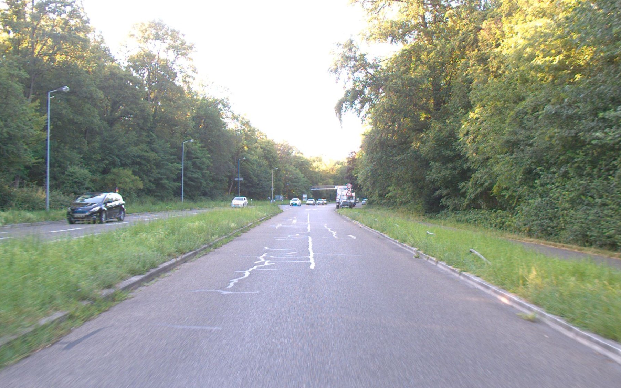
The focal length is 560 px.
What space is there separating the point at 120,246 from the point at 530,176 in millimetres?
14677

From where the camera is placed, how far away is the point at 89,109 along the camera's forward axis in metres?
53.7

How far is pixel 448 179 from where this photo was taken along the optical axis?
36.9 meters

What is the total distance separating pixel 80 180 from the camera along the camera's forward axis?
46230 mm

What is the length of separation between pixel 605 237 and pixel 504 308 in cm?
915

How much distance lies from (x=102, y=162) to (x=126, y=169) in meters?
2.49

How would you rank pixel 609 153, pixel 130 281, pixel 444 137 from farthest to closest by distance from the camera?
1. pixel 444 137
2. pixel 609 153
3. pixel 130 281

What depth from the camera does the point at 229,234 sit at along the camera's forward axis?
19.4 m

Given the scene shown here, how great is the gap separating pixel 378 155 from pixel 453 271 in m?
29.6

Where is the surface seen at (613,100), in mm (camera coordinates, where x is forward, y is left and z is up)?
(14165, -7738, 2267)

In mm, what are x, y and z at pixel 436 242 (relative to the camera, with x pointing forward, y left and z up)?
(14461, -3278, -1211)

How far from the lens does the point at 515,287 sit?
8.85 meters

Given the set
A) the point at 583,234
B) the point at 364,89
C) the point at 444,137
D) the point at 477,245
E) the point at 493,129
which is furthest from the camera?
the point at 364,89

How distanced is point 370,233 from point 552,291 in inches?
677

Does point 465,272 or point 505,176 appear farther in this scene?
point 505,176

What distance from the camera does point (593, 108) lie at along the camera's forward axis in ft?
48.9

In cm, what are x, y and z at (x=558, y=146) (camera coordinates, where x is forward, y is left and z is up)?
(1676, -748, 136)

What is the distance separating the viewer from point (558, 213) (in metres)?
18.8

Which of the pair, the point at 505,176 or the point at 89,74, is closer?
the point at 505,176

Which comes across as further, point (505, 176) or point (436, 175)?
point (436, 175)

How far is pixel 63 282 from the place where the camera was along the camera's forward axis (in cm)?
754

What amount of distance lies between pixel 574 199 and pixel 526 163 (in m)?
3.42

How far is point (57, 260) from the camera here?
897 cm
